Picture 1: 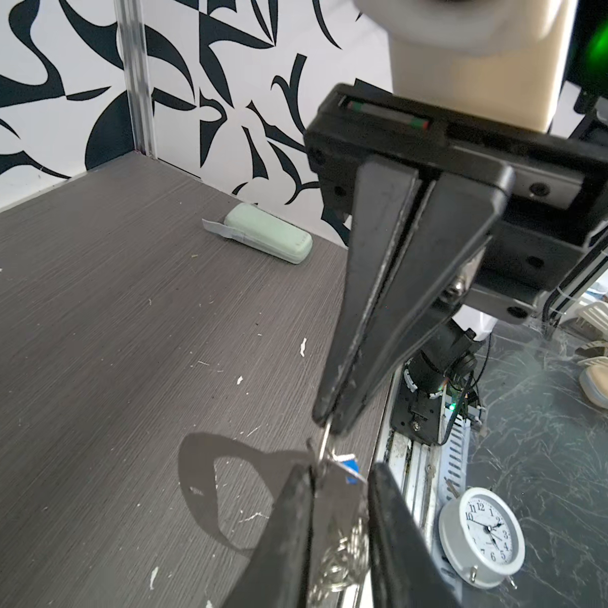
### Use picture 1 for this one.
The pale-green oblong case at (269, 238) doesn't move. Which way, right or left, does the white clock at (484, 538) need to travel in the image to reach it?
left

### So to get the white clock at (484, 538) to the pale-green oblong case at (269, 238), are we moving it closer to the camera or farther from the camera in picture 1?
farther

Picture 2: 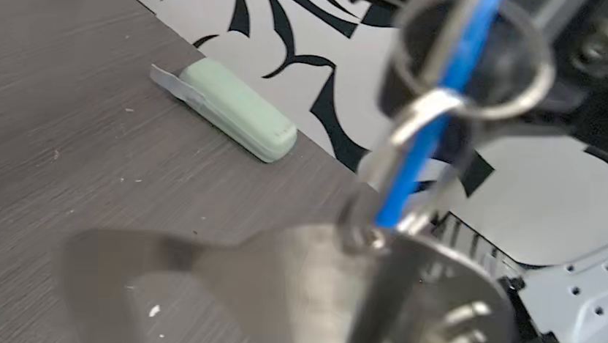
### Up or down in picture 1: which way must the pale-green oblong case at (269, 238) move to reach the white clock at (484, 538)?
down

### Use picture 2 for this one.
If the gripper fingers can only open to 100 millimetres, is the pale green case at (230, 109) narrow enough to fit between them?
yes

